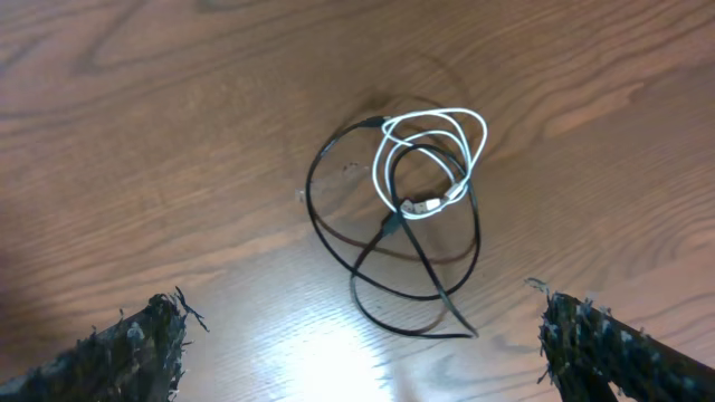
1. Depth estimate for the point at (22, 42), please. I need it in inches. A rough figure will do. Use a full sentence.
The distance between the lens and the point at (22, 42) is 14 inches.
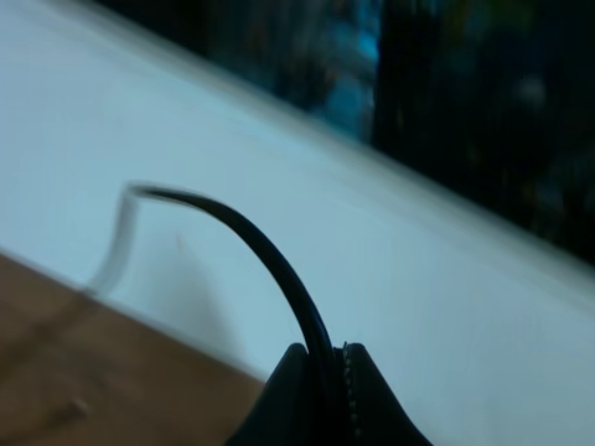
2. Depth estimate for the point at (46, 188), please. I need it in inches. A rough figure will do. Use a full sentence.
The distance between the lens and the point at (46, 188) is 22 inches.
